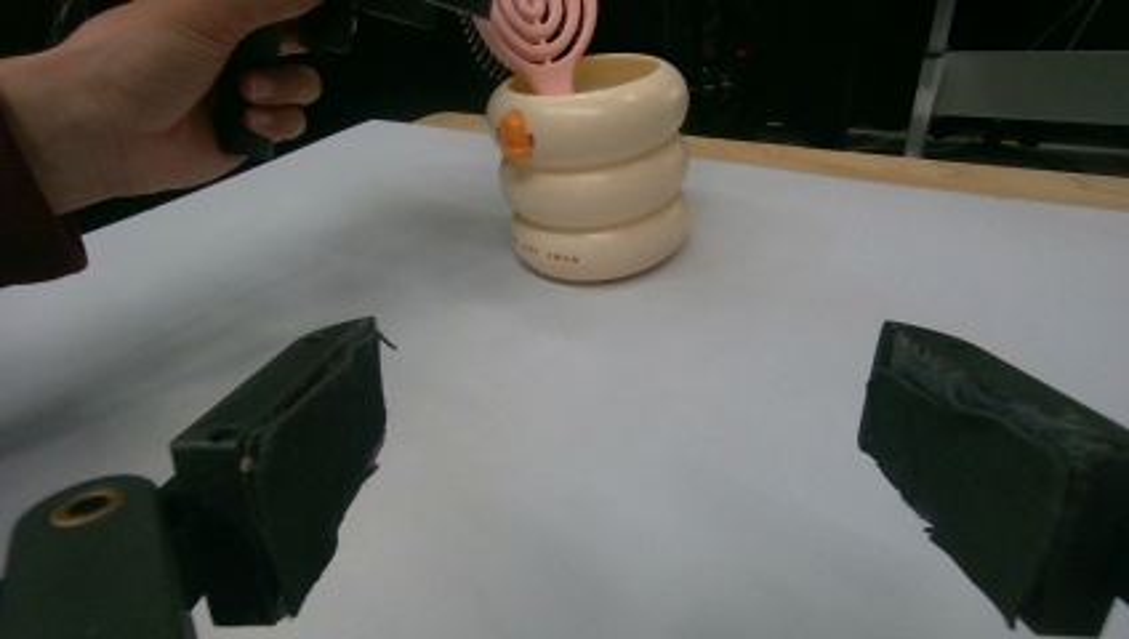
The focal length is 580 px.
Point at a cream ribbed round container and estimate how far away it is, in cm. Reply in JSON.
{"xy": [589, 142], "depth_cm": 26.3}
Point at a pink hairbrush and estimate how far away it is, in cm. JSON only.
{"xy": [533, 33], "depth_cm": 29.3}
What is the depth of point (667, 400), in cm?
23.4
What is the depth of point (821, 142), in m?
1.668
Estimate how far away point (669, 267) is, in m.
0.316
